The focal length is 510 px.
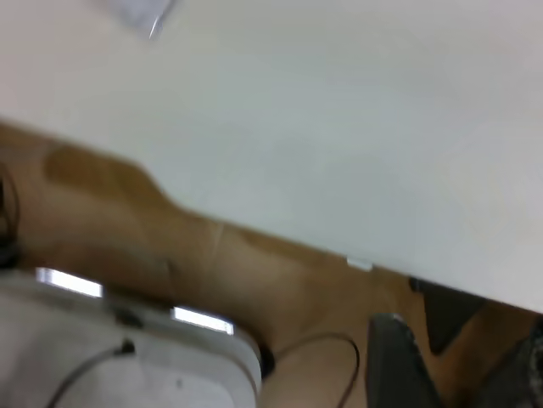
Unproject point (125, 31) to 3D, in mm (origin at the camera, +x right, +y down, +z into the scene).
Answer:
(-116, -145, 428)

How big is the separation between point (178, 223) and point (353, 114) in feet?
2.73

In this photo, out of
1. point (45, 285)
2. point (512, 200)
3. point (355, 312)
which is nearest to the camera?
point (512, 200)

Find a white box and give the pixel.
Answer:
(127, 360)

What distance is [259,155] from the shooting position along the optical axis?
426mm

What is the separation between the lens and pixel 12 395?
693 millimetres

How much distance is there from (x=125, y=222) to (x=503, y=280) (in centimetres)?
94.2

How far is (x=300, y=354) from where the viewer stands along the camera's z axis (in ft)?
3.91

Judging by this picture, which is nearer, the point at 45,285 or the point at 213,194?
the point at 213,194

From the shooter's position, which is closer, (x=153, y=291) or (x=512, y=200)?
(x=512, y=200)

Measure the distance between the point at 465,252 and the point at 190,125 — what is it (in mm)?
248

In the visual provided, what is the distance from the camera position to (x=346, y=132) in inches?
16.76

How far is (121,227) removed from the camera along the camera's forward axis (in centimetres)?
120.6

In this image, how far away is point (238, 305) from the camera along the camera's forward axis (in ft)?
3.93

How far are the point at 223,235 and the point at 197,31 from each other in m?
0.80

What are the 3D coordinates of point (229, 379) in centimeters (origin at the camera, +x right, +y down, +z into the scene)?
(-5.2, 23.9, 72.5)

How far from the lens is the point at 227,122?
1.401ft

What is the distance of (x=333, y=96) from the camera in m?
0.43
